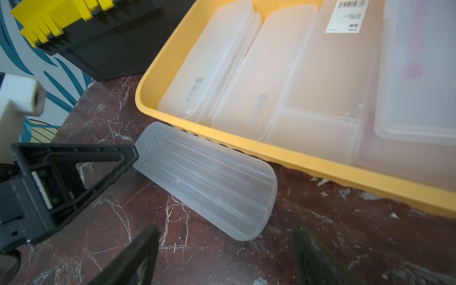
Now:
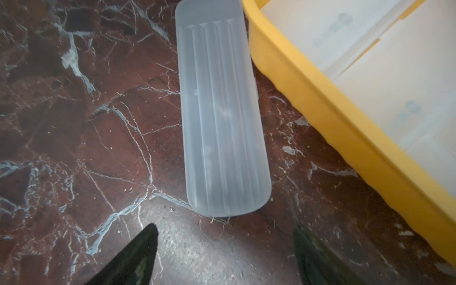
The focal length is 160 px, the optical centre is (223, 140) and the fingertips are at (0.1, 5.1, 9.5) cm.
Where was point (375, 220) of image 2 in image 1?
[294, 184]
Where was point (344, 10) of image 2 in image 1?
[197, 76]
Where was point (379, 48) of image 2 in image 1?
[237, 77]
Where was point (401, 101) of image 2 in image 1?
[255, 98]
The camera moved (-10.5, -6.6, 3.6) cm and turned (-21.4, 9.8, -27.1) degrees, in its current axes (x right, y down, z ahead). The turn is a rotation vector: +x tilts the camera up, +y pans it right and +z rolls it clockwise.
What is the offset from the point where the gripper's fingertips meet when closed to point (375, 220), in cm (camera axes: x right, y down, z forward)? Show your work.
In image 1: (294, 184)
Lens distortion: small
With the camera's turn undone = (294, 184) rotated by (21.4, -9.8, 27.1) degrees = (250, 143)
Parallax in x = 250 - 375 = -125 px
Pixels from centre = 250 - 223 = 27 px
Depth = (focal length * move right - pixels from centre * move ahead) / parallax = (160 * (-10.5) - 27 * 3.6) / (-125) = (-1680 - 97.2) / (-125) = -1777.2 / (-125) = 14.2 cm
Right of the camera ≈ 13.5 cm
Down from the camera ≈ 6.6 cm
Offset = (right, down, depth) - fingertips = (13.5, 6.6, 14.2) - (0.1, 5.1, 9.5) = (13.4, 1.5, 4.7) cm
Would closing now pinch that exact spot? no
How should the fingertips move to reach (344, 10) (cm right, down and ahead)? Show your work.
In image 1: (197, 76)
Lens distortion: small
With the camera's turn undone = (197, 76) rotated by (21.4, -9.8, 27.1) degrees = (217, -27)
Parallax in x = 217 - 344 = -127 px
Pixels from centre = 217 - 223 = -6 px
Depth = (focal length * move right - pixels from centre * move ahead) / parallax = (160 * (-10.5) - (-6) * 3.6) / (-127) = (-1680 - (-21.6)) / (-127) = -1658.4 / (-127) = 13.1 cm
Right of the camera ≈ 9.9 cm
Down from the camera ≈ -9.9 cm
Offset = (right, down, depth) - fingertips = (9.9, -9.9, 13.1) - (0.1, 5.1, 9.5) = (9.8, -15.0, 3.6) cm
Would closing now pinch that exact spot? no
